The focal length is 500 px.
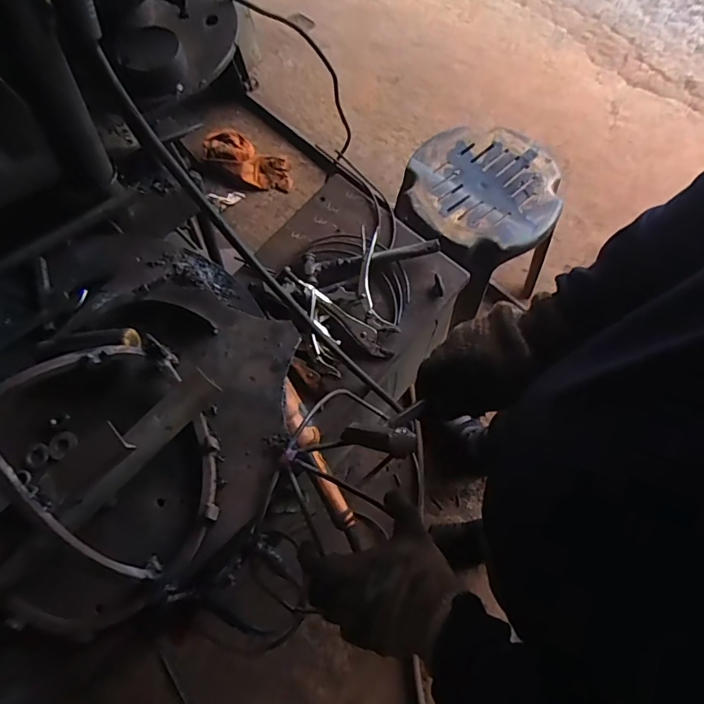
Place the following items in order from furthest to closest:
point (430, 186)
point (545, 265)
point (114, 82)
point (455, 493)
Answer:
1. point (545, 265)
2. point (455, 493)
3. point (430, 186)
4. point (114, 82)

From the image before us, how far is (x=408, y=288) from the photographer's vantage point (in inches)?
33.48

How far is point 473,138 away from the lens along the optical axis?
1.068 metres

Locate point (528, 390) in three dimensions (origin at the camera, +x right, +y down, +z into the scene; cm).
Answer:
(14.2, 3.1, 39.9)

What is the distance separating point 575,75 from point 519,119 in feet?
1.300

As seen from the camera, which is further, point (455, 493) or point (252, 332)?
point (455, 493)

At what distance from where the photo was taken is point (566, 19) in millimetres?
2036

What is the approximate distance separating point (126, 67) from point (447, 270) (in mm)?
540

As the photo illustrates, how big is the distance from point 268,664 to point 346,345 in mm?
823

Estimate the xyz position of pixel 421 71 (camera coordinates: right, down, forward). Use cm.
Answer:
(25.6, -102.7, 181.6)

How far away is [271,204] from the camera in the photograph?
60.96 inches

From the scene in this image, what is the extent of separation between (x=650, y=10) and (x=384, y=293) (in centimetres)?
220.7

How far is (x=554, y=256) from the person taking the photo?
148.2 centimetres

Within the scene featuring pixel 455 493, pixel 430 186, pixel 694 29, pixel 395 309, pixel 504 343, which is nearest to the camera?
pixel 504 343

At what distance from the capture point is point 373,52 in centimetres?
182.6

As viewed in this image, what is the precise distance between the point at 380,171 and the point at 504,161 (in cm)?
63.8

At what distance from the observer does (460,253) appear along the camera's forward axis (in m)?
1.005

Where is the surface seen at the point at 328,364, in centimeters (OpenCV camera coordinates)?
(-3.8, 2.1, 80.3)

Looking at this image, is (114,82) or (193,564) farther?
(114,82)

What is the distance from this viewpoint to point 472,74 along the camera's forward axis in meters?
1.820

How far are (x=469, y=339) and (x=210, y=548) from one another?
0.293 meters

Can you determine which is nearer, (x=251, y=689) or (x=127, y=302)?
(x=127, y=302)

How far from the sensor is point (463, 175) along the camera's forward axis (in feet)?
3.432
